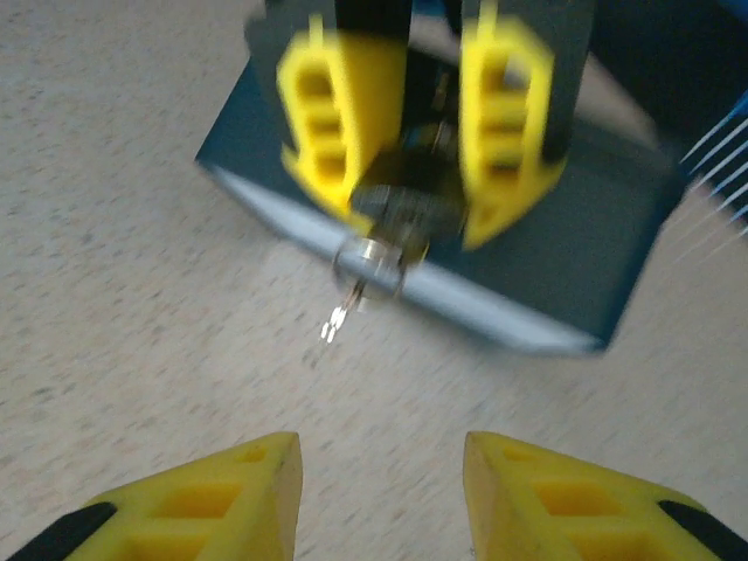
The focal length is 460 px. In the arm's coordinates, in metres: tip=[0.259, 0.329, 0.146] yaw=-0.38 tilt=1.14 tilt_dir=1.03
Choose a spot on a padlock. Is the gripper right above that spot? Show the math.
Padlock: pixel (404, 200)
Spot straight below the gripper: (277, 547)
Gap right in the picture ~ 0.001 m
Gap up in the picture ~ 0.059 m
Picture right, in the arm's axes = (cos(yaw), sin(yaw)) = (cos(-0.38), sin(-0.38)) = (0.929, -0.371)
Picture up, in the arm's axes = (-sin(yaw), cos(yaw)) = (0.371, 0.929)
Move = gap right * picture right + gap up * picture up = 0.001 * (0.929, -0.371) + 0.059 * (0.371, 0.929) = (0.023, 0.054) m
New position = tip + move = (0.259, 0.329) + (0.023, 0.054) = (0.282, 0.383) m
Length of the move = sqrt(0.023**2 + 0.054**2) = 0.059 m
Lined up (within 0.02 m)? 0.059 >= 0.02, so no
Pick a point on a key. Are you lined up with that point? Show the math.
Key: pixel (369, 267)
Spot straight below the gripper: (277, 547)
Gap right in the picture ~ -0.003 m
Gap up in the picture ~ 0.050 m
Picture right, in the arm's axes = (cos(yaw), sin(yaw)) = (cos(-0.38), sin(-0.38)) = (0.929, -0.371)
Picture up, in the arm's axes = (-sin(yaw), cos(yaw)) = (0.371, 0.929)
Move = gap right * picture right + gap up * picture up = -0.003 * (0.929, -0.371) + 0.050 * (0.371, 0.929) = (0.016, 0.048) m
New position = tip + move = (0.259, 0.329) + (0.016, 0.048) = (0.275, 0.377) m
Length of the move = sqrt(0.016**2 + 0.048**2) = 0.051 m
Lined up (within 0.02 m)? 0.051 >= 0.02, so no
